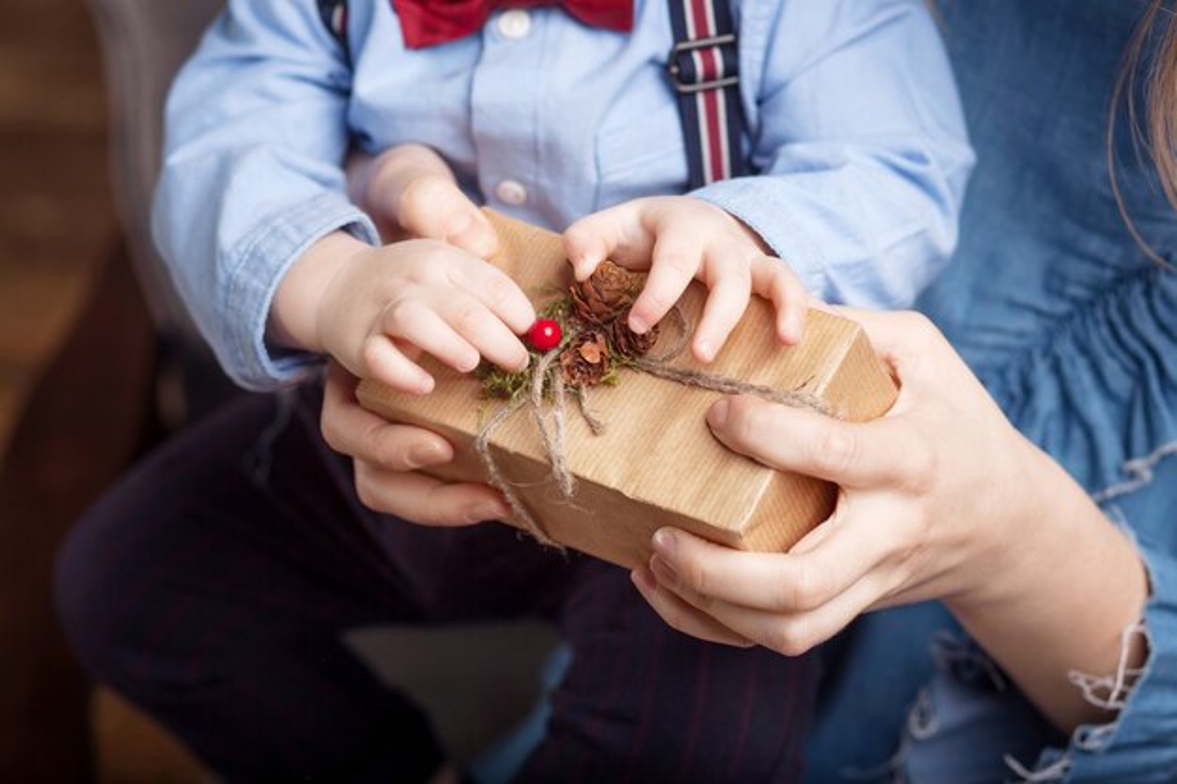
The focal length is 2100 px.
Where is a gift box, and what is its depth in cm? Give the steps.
Location: (643, 425)
Opposite edges: (361, 403), (880, 414)
Size in pixels = √((880 - 361)² + (414 - 403)²) = 519 px
True size ≈ 15.5 cm
Depth = focal length × true size / size in pixels = 2100 × 15.5 / 519 = 62.7 cm
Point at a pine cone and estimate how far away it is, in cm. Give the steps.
Location: (604, 294)
Opposite edges: (574, 313), (636, 273)
Size in pixels = √((636 - 574)² + (313 - 273)²) = 74 px
True size ≈ 2.2 cm
Depth = focal length × true size / size in pixels = 2100 × 2.2 / 74 = 62.4 cm
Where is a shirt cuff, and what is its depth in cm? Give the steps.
Location: (264, 284)
Opposite edges: (235, 380), (322, 194)
Size in pixels = √((322 - 235)² + (380 - 194)²) = 205 px
True size ≈ 7.0 cm
Depth = focal length × true size / size in pixels = 2100 × 7.0 / 205 = 71.7 cm
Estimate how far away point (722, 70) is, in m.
0.74
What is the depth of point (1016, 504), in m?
0.68
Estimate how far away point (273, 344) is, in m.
0.74
